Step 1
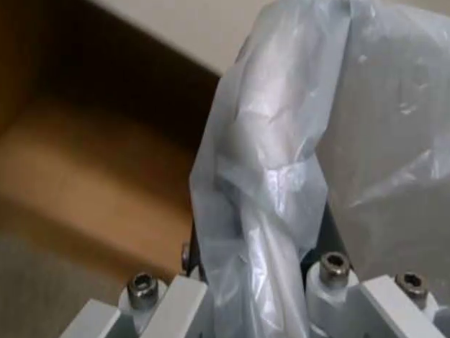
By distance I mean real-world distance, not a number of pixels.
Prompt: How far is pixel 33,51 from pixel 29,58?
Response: 1.1 cm.

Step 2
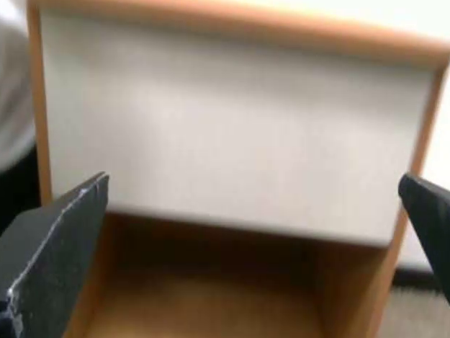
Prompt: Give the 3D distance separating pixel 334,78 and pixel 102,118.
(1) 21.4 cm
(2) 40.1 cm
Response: 1

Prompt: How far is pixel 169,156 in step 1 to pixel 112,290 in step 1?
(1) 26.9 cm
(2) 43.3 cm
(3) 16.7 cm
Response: 3

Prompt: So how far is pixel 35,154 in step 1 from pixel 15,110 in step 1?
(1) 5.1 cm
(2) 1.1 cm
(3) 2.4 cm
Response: 1

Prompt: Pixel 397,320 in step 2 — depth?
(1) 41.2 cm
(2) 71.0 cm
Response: 2

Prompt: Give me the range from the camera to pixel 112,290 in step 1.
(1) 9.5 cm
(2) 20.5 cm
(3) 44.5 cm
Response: 3

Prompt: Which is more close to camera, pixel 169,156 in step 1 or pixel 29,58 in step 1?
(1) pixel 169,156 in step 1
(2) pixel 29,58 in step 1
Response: 2

